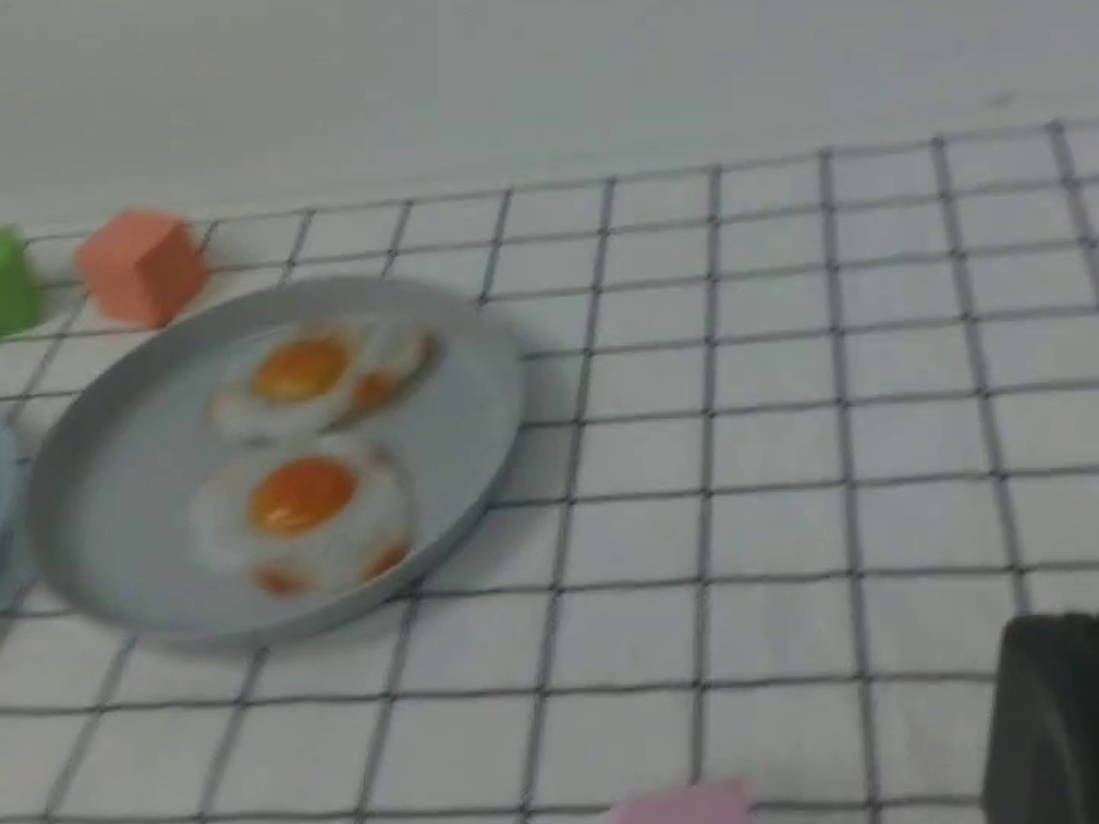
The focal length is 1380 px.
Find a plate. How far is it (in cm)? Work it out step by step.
Position in the image: (135, 451)
Edges: (35, 564), (520, 365)
Apparent span = sqrt((520 - 35)^2 + (564 - 365)^2) = 524 px
Actual span ≈ 18.7 cm
Distance = focal length * actual span / apparent span = 1380 * 18.7 / 524 = 49.2 cm
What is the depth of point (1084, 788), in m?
0.088
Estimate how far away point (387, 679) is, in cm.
43.6
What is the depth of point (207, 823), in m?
0.406
